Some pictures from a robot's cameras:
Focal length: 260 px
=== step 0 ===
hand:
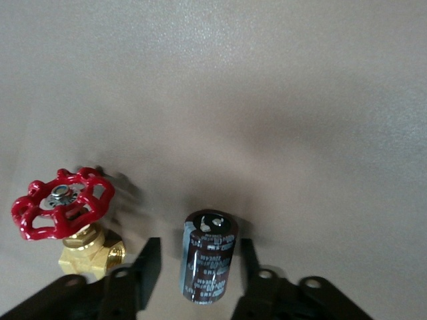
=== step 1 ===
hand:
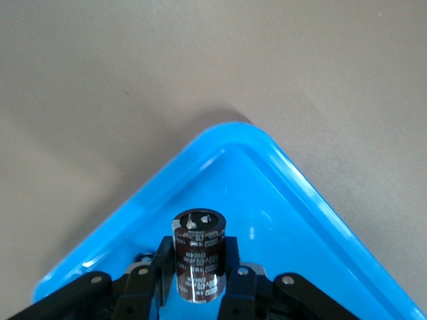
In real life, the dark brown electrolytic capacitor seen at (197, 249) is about 5.2 cm long.
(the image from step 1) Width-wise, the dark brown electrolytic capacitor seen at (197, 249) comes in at 2.7 cm.
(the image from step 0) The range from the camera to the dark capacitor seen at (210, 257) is 13.6 cm.
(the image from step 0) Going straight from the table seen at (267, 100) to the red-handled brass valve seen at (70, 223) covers 11.8 cm.
